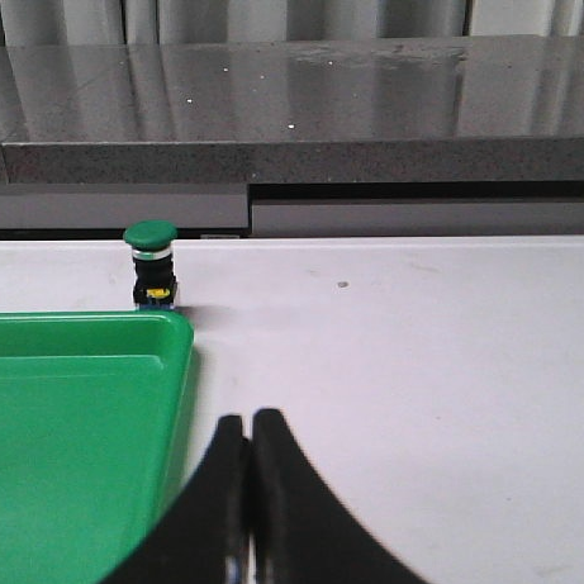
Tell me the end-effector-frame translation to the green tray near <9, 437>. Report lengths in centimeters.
14.5 centimeters left, then 14.3 centimeters down, then 22.1 centimeters forward.

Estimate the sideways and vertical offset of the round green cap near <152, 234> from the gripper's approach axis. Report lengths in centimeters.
7.1 centimeters left, then 4.7 centimeters down.

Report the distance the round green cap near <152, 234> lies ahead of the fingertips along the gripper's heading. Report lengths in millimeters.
326 millimeters.

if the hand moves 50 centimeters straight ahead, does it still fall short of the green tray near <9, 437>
No.

